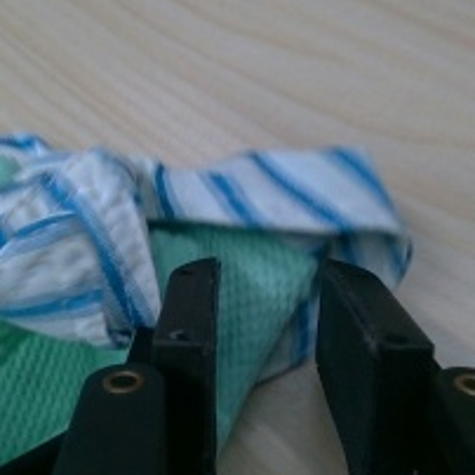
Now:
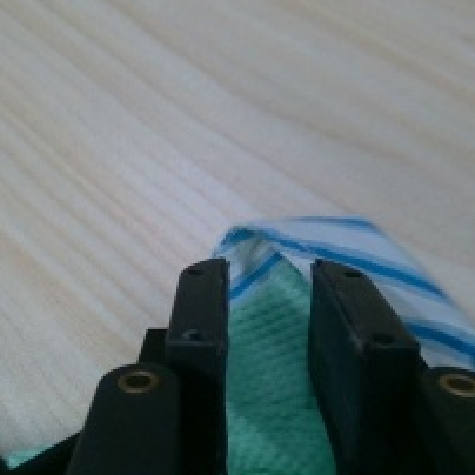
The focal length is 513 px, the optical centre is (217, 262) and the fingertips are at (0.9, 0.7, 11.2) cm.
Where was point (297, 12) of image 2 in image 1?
out of view
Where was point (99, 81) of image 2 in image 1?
[93, 13]
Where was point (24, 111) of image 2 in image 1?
[28, 38]
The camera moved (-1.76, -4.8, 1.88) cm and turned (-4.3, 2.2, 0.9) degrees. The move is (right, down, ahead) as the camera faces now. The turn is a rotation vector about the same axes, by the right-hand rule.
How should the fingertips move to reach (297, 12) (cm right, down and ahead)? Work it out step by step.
In image 1: out of view, so can't triangulate
Depth ≈ 16.1 cm
Right of the camera = (x - centre x) · depth / focal length = (297 - 217) · 16.1 / 513 = 2.5 cm
Down from the camera = (y - centre y) · depth / focal length = (12 - 262) · 16.1 / 513 = -7.8 cm
Offset = (right, down, depth) - fingertips = (2.5, -7.8, 16.1) - (0.9, 0.7, 11.2) = (1.6, -8.5, 4.9) cm
Between the fingers? no
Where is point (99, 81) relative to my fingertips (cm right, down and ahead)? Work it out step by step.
In image 1: (93, 13)
Lens distortion: small
Corrected for the turn = (93, 13) rotated by (4.3, -2.2, -0.9) degrees = (62, -37)
Parallax in y = -37 - 81 = -118 px
Pixels from centre = -37 - 262 = -299 px
Depth = (focal length · move down - pixels from centre · move ahead) / parallax = (513 · (-4.8) - (-299) · 1.88) / (-118) = (-2462.4 - (-562.12)) / (-118) = -1900.28 / (-118) = 16.1 cm
Right of the camera = (x - centre x) · depth / focal length = (99 - 217) · 16.1 / 513 = -3.7 cm
Down from the camera = (y - centre y) · depth / focal length = (81 - 262) · 16.1 / 513 = -5.7 cm
Offset = (right, down, depth) - fingertips = (-3.7, -5.7, 16.1) - (0.9, 0.7, 11.2) = (-4.6, -6.4, 4.9) cm
Between the fingers? no
